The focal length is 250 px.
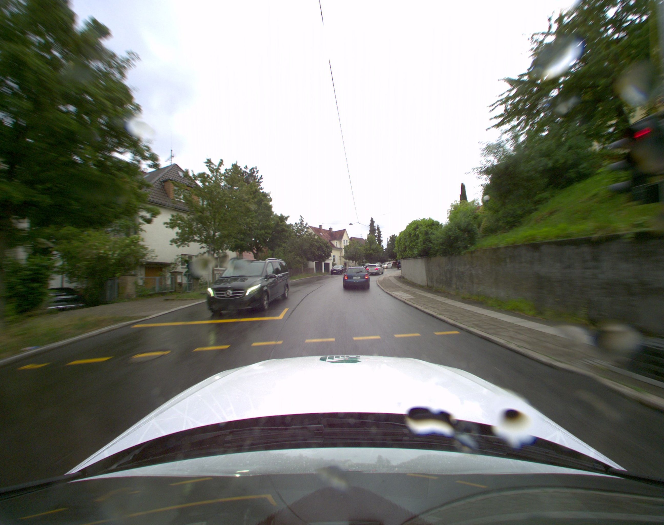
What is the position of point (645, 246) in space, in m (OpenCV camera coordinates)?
(5.56, -0.26, 4.47)

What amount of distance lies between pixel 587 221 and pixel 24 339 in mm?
12437

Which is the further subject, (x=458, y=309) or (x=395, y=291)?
(x=395, y=291)

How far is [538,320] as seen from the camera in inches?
233

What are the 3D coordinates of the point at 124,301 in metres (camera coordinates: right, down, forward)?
(-10.66, 2.03, 12.51)

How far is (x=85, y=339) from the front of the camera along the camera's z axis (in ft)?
18.9

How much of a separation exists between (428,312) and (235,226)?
1313 centimetres

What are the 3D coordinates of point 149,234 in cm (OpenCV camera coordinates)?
(-1440, -201, 1917)

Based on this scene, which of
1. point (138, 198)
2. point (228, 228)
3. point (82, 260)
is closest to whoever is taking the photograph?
point (138, 198)

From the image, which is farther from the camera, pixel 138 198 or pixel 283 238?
pixel 283 238

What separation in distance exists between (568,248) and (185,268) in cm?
2439

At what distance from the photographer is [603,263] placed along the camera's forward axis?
512 centimetres

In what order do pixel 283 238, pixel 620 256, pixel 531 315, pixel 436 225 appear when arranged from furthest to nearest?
pixel 283 238, pixel 436 225, pixel 531 315, pixel 620 256

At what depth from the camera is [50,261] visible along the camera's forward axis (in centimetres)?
908

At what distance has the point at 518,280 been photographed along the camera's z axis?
7237mm

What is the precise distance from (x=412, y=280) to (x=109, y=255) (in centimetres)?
1884

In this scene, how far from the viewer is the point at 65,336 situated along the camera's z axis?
565 centimetres

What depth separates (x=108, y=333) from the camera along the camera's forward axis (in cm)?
641

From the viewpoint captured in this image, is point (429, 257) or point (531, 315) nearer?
point (531, 315)

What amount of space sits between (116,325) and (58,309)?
16.2ft

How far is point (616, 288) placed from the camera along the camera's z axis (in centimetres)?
489

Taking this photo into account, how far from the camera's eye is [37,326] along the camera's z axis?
6082 millimetres

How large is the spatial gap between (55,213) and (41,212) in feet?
2.82
